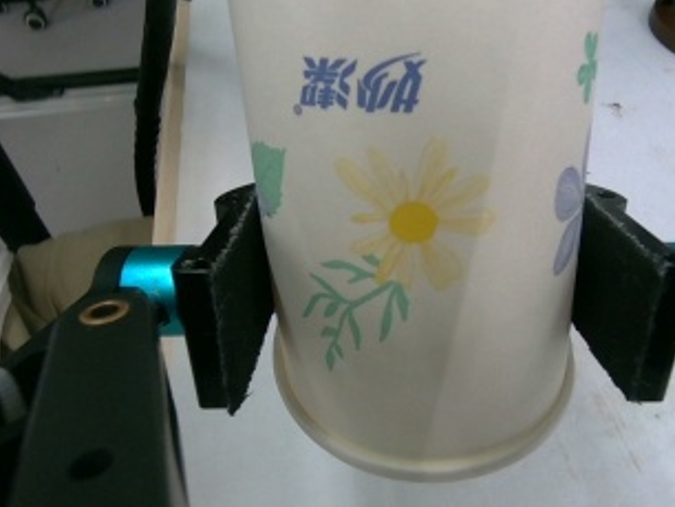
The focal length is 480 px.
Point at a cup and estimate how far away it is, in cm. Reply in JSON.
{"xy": [418, 219], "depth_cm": 7.3}
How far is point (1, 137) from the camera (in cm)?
131.8
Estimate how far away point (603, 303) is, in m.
0.090
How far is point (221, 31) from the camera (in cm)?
35.1
